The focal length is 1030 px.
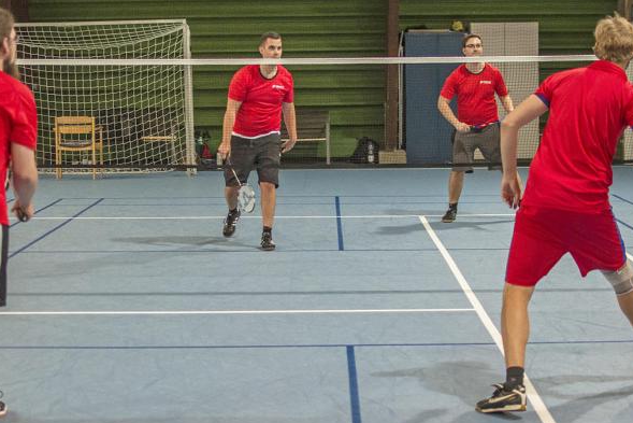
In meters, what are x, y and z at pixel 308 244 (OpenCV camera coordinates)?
(-0.07, 0.31, 9.74)

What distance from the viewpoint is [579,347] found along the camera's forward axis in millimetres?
6071

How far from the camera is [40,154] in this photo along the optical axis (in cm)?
1777

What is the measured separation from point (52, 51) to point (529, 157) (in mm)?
8432

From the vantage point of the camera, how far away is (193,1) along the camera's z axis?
17795 millimetres

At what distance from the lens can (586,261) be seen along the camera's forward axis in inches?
197

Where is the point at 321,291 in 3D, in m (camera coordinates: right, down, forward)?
(0.04, 0.59, 7.70)

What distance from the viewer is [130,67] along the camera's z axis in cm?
1818

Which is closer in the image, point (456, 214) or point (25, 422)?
point (25, 422)

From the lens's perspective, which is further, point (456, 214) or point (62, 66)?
point (62, 66)

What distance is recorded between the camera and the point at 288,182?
50.5 ft

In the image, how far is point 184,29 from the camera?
16381 millimetres

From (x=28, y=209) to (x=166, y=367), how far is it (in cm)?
159

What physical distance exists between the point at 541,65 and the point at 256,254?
10488mm

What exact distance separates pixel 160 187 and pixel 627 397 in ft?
34.5

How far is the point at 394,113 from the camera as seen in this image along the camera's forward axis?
17.6 meters

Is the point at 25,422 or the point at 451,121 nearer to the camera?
the point at 25,422

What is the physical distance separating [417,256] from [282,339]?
115 inches

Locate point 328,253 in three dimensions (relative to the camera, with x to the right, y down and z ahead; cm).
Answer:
(11, 38, 926)

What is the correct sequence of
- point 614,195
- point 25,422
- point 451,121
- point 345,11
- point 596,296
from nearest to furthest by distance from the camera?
1. point 25,422
2. point 596,296
3. point 451,121
4. point 614,195
5. point 345,11

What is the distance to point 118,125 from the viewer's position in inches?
684

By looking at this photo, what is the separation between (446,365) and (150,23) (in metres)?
13.1

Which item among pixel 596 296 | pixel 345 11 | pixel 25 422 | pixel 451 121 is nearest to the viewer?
pixel 25 422
